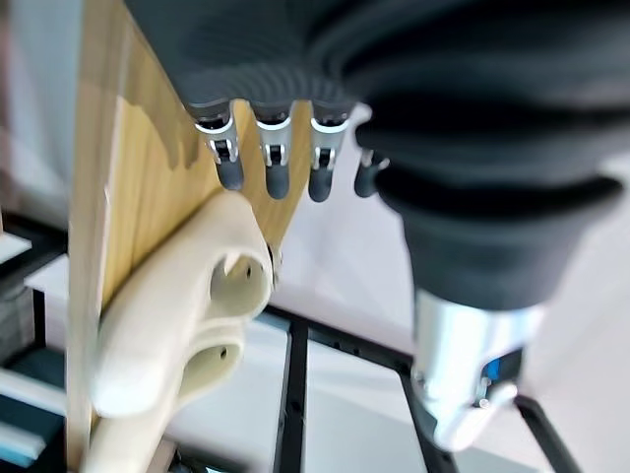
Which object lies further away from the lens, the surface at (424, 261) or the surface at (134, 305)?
surface at (134, 305)

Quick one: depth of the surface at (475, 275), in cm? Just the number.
7.5

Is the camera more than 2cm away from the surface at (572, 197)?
Yes

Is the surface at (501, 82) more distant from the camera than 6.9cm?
No

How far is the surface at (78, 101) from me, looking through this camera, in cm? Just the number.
8.7

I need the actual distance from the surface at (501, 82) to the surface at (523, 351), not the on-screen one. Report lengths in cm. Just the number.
9.5

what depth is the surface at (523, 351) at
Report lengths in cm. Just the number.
10.3

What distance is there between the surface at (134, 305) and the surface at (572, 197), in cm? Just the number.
15.1

